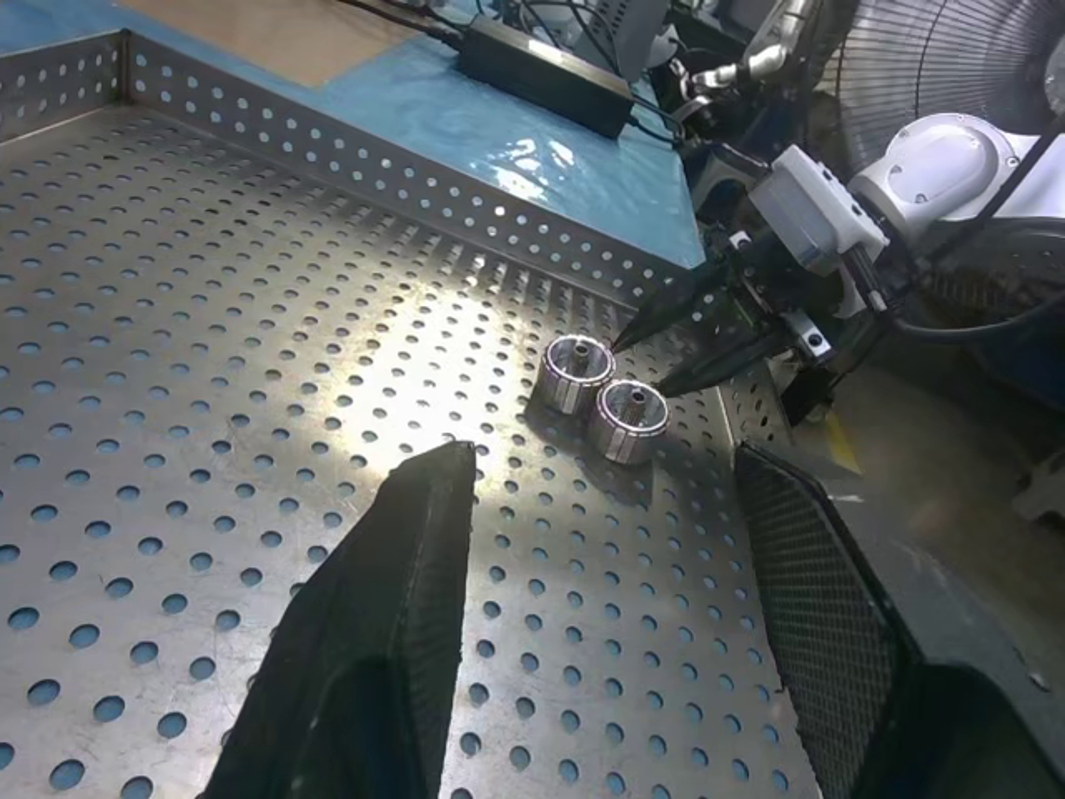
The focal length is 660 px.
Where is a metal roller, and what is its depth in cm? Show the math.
Pixel: (629, 416)
Edges: (615, 460), (641, 383)
Size in pixels = sqrt((641 - 615)**2 + (460 - 383)**2) = 81 px
Real size ~ 4.0 cm
Depth = focal length * real size / size in pixels = 660 * 4.0 / 81 = 32.6 cm
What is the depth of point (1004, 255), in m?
0.339
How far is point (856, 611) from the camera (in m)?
0.068
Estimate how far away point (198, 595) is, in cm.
18.5
